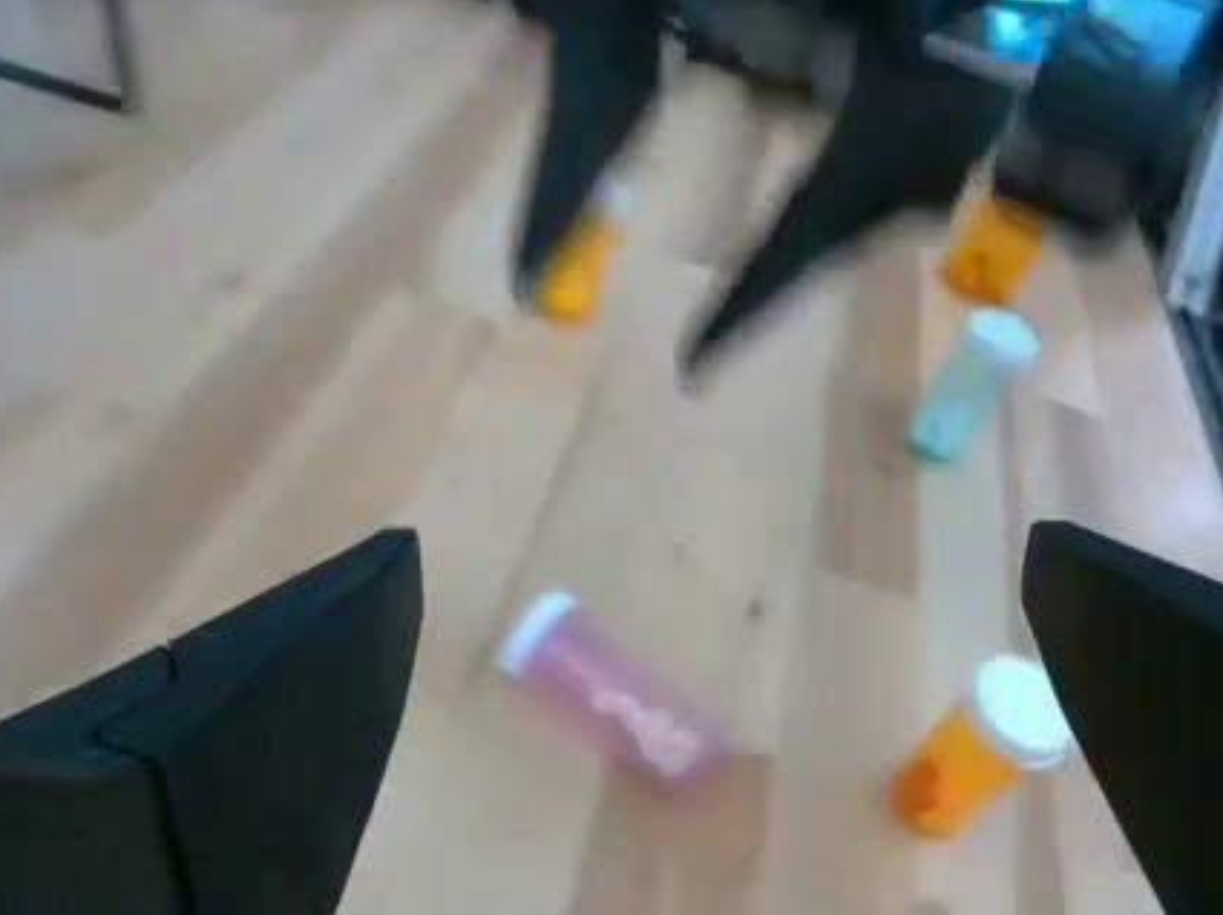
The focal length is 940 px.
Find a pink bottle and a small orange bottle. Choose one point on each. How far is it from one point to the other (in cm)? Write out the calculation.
Pink bottle: at (559, 654), depth: about 27.7 cm
Small orange bottle: at (994, 248), depth: about 45.2 cm
Gap across the image: about 24.7 cm
Depth gap = 45.2 - 27.7 = 17.5 cm
Distance = sqrt(gap across the image^2 + depth gap^2) = sqrt(24.7^2 + 17.5^2) = 30.3 cm
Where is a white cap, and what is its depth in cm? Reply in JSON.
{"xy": [1020, 717], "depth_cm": 22.4}
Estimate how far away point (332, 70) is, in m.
0.484
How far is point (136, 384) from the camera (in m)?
0.312
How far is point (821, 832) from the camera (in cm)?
25.7
